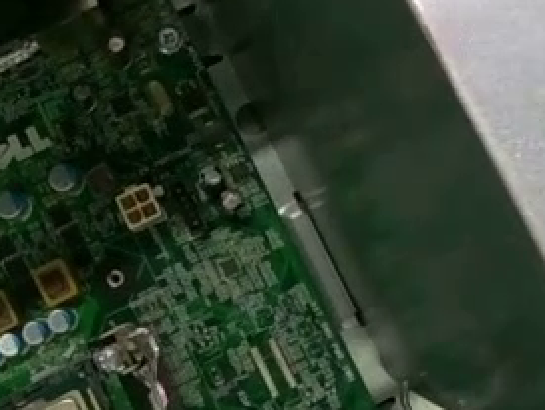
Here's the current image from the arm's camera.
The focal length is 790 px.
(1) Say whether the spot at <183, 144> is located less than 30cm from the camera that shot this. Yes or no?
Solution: Yes
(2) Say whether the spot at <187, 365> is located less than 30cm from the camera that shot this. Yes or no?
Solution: Yes
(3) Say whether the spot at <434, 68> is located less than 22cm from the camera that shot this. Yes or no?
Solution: Yes
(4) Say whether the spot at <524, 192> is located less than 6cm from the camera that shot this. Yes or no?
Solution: No
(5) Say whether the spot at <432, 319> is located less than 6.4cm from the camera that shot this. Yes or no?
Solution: No
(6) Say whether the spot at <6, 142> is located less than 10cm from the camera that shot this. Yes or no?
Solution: No
